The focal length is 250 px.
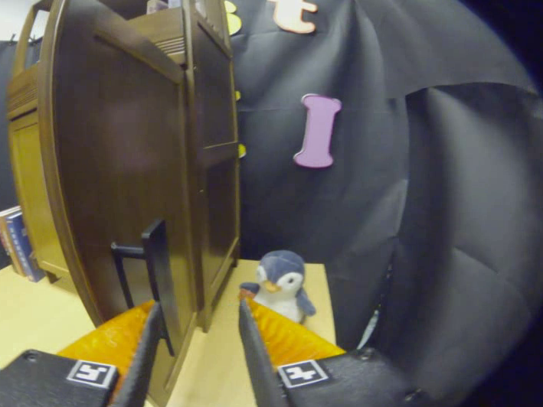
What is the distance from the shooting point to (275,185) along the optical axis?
92.4cm

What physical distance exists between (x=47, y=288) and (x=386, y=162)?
1.321 meters

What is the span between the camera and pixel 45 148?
3.45 inches

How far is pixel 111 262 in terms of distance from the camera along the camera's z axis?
0.482 feet

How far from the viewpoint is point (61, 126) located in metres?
0.092

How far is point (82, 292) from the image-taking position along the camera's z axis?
11.9cm

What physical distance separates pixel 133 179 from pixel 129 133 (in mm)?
47

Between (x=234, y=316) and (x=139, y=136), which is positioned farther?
(x=234, y=316)

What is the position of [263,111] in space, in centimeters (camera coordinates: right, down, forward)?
(-1.0, -38.0, 84.2)

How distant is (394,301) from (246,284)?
2.068 ft

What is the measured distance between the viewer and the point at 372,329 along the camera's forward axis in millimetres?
896

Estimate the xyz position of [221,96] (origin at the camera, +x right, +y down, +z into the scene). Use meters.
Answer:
(-0.101, -0.284, 0.514)

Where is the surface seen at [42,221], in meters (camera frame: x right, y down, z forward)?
(-0.570, 0.052, 0.414)

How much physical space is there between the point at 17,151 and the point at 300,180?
936 millimetres

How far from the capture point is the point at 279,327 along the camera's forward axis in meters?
0.112

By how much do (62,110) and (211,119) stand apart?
0.368 metres

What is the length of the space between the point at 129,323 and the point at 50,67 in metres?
0.170

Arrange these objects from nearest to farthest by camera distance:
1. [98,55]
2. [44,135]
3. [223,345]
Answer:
[44,135]
[98,55]
[223,345]

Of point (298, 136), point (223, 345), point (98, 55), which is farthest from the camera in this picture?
point (298, 136)

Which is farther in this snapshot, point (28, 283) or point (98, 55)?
point (28, 283)

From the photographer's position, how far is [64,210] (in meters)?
0.102

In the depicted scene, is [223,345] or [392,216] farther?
[392,216]

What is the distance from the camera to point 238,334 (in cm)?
48.6
